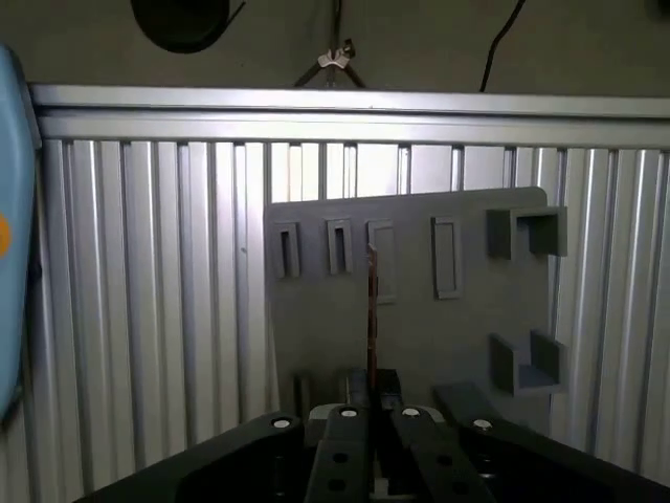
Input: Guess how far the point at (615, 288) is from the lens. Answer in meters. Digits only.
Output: 0.317
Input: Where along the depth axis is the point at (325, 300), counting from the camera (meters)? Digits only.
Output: 0.299
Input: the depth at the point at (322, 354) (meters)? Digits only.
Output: 0.304
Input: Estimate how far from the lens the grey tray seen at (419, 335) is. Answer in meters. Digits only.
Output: 0.306
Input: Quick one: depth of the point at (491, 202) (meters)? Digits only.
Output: 0.299
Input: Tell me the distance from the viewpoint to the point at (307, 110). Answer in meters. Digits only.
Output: 0.293
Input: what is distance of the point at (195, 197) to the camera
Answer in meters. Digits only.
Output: 0.295
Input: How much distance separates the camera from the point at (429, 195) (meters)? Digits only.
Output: 0.296
